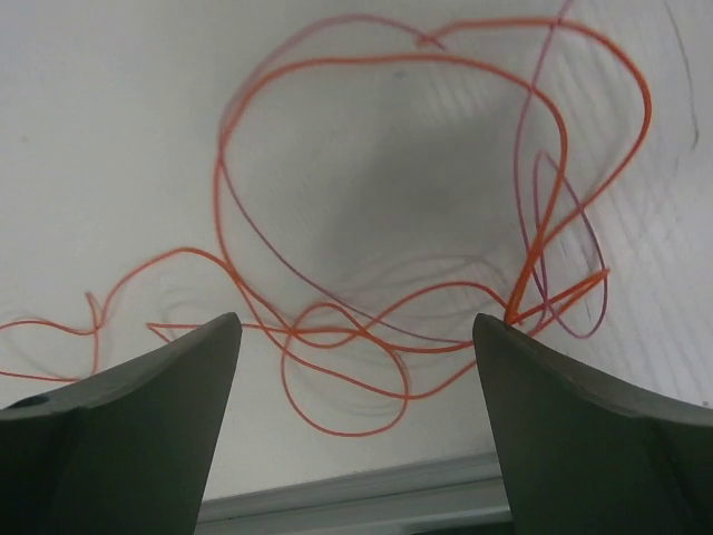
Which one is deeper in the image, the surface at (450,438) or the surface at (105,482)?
the surface at (450,438)
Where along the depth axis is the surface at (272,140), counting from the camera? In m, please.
0.204 m
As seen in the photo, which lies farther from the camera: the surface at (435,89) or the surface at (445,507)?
the surface at (445,507)
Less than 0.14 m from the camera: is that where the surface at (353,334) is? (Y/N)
N
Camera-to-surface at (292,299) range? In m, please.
0.234 m
